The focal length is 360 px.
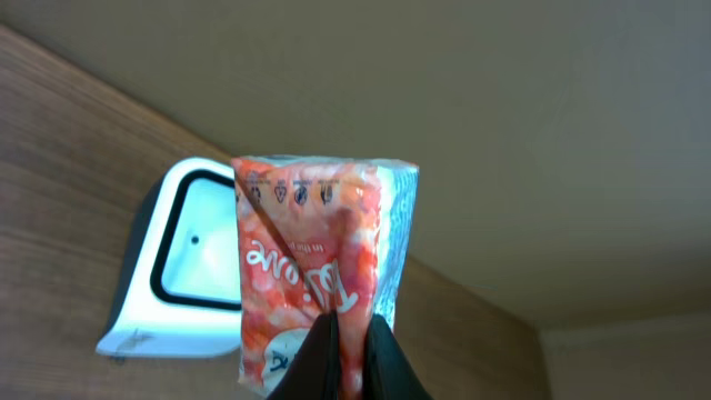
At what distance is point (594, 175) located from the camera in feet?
1.132

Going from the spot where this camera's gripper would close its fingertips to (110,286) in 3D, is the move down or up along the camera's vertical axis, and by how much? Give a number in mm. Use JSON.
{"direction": "down", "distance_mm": 26}

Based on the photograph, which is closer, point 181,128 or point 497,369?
point 181,128

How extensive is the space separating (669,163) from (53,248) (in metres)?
0.493

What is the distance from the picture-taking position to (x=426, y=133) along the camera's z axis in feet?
1.042

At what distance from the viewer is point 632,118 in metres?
0.283

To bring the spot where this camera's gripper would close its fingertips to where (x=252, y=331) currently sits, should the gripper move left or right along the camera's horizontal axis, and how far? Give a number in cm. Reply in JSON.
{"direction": "left", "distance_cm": 2.7}

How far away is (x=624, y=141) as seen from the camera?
0.306 meters

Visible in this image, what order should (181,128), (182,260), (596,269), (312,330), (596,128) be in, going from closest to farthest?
(312,330) < (182,260) < (596,128) < (181,128) < (596,269)

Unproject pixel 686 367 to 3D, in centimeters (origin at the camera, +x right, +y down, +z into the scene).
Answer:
(58.3, 29.4, 62.5)

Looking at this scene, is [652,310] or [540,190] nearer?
[540,190]

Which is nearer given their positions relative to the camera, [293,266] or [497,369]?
[293,266]

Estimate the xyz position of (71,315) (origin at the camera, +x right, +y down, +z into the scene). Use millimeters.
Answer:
(-178, 74, 227)

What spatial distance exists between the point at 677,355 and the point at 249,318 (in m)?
0.848

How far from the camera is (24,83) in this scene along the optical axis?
10.02 inches

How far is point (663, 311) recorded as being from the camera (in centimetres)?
63.8

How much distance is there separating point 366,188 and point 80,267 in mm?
248

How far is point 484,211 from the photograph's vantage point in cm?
41.1

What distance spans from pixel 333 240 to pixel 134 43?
0.269m

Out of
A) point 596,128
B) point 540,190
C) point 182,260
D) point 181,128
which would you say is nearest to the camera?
point 182,260

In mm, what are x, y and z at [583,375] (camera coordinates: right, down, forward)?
(465, 354, 716)

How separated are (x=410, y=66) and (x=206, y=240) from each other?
186 mm

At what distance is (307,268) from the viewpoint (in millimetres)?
91

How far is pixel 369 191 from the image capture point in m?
0.081

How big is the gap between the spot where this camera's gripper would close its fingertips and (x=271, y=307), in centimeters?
2.2

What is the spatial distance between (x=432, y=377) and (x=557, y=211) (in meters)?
0.262

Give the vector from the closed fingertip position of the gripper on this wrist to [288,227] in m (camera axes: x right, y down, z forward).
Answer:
(-0.016, -0.028, -0.005)
